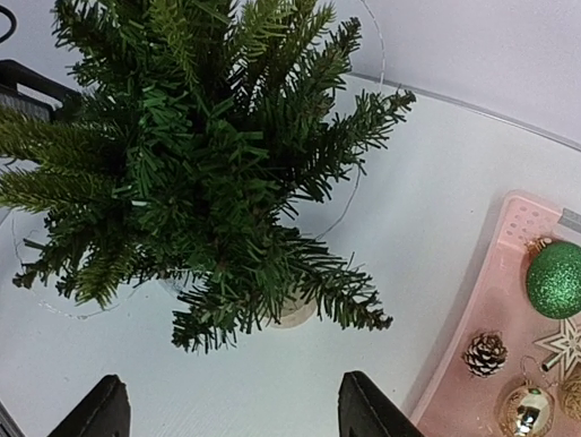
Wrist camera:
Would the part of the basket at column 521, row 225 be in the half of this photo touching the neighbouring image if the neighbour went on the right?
Yes.
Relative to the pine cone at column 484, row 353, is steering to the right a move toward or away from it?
Toward.
